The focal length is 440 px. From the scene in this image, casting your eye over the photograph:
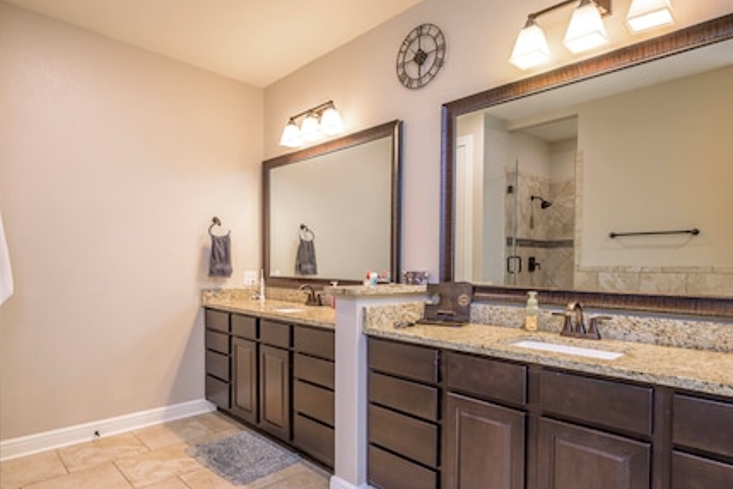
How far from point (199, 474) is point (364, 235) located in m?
1.76

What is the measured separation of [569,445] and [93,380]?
2992 millimetres

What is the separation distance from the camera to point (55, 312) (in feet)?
9.22

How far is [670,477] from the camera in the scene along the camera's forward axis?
4.05 feet

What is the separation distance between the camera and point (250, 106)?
12.7 feet

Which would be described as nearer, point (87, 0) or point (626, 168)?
point (626, 168)

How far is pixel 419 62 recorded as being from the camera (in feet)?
8.92

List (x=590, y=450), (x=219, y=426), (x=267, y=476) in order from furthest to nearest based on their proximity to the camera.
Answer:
(x=219, y=426)
(x=267, y=476)
(x=590, y=450)

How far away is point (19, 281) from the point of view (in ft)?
8.79

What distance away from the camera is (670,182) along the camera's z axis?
5.87 ft

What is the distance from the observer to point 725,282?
5.35ft

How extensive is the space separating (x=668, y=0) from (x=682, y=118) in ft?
1.52

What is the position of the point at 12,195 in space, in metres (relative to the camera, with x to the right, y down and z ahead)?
(-2.19, -0.29, 2.70)

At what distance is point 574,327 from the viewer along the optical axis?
1919 millimetres

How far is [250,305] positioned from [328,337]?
3.90ft

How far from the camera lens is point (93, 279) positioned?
9.76 feet

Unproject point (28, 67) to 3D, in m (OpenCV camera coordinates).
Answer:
(-2.13, -1.10, 2.80)

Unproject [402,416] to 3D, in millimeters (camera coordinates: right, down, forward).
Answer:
(161, 793, 1954)

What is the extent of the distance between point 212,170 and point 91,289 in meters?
1.28

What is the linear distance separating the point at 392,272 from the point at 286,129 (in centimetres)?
153

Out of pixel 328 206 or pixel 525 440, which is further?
pixel 328 206

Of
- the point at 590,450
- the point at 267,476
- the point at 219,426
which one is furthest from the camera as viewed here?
the point at 219,426

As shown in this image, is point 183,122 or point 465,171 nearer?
point 465,171
